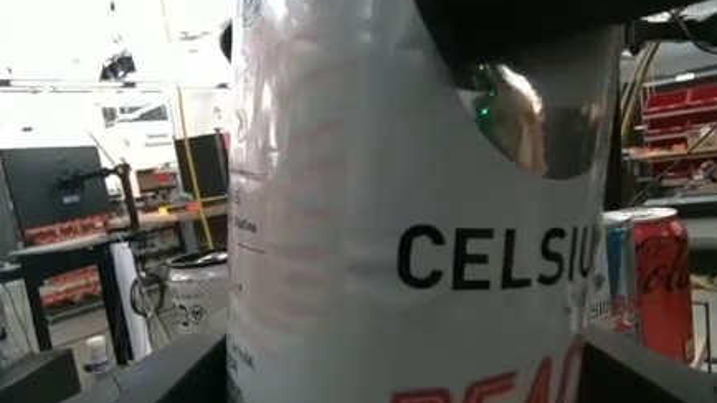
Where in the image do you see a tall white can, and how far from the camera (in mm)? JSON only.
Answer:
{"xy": [392, 235], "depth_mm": 66}

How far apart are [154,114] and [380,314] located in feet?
17.816

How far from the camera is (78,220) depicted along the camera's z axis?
9.795 ft

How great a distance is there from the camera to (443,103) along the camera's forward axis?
0.063 metres

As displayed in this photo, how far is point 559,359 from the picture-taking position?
7.3cm

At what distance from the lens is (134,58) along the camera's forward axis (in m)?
4.871

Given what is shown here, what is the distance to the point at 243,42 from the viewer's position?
0.248ft

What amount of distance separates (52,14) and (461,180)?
528.0 centimetres

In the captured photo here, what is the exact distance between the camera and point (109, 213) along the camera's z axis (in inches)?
127.34

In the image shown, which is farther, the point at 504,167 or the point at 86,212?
the point at 86,212

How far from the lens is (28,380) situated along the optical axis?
1.996 m

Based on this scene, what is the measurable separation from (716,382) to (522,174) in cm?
4.1

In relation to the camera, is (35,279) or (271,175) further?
(35,279)

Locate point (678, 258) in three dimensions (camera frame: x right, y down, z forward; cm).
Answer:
(23.6, 4.2, 39.4)

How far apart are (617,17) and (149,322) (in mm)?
3592

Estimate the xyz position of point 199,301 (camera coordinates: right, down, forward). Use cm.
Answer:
(-7.8, 4.9, 25.9)

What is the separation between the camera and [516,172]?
2.60 inches

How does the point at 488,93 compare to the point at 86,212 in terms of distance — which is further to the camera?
the point at 86,212
